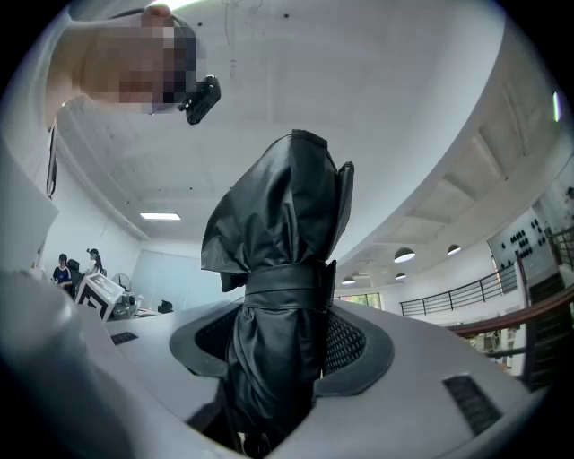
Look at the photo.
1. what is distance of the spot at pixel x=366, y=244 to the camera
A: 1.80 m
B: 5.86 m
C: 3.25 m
A
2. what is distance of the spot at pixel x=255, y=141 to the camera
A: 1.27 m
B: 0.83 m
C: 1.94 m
C
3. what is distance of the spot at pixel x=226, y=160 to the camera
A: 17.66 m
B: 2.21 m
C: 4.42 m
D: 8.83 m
B
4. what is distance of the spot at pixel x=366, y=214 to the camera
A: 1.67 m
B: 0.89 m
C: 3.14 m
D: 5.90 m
A
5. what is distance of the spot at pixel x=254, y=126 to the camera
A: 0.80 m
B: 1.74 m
B
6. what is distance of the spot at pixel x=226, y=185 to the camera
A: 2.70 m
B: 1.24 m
A
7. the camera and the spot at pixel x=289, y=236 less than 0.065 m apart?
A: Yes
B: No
B
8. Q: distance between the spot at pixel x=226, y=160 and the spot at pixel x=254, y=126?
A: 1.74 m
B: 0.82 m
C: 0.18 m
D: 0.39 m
B
